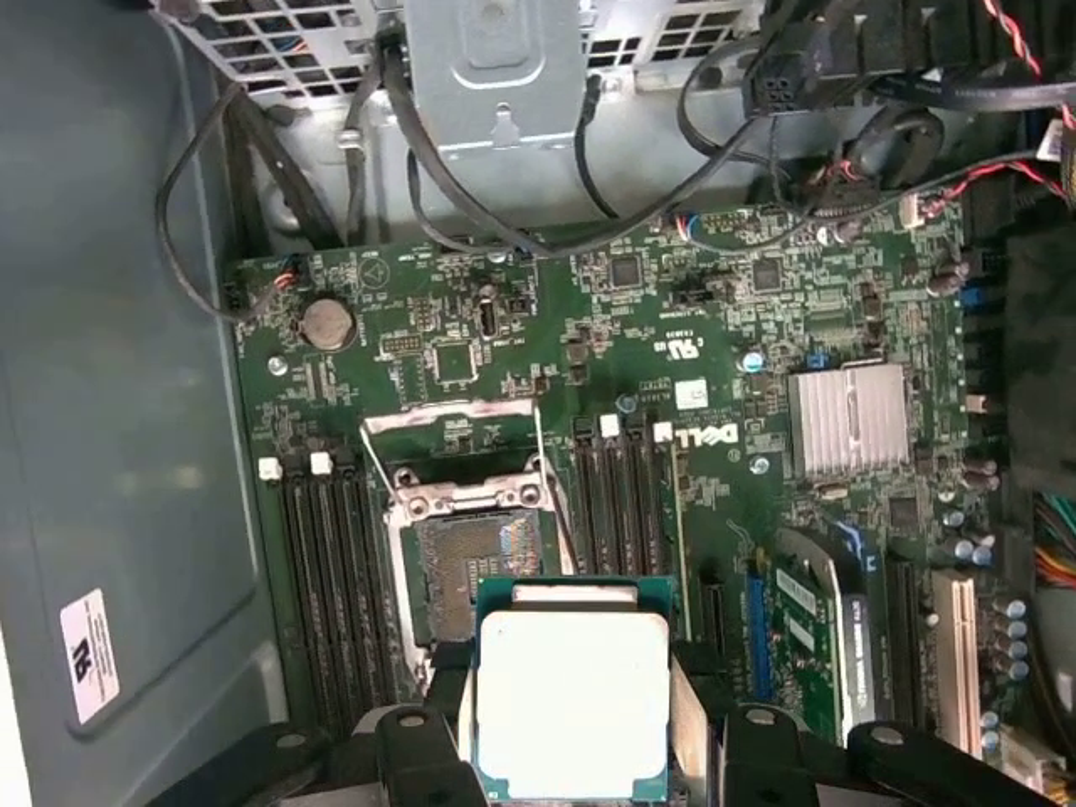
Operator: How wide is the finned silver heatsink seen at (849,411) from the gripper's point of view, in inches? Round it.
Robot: Looks like 2 in.
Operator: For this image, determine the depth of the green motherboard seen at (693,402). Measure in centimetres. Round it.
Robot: It's about 28 cm away.
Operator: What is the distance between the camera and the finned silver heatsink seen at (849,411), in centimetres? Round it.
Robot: 27 cm from the camera.
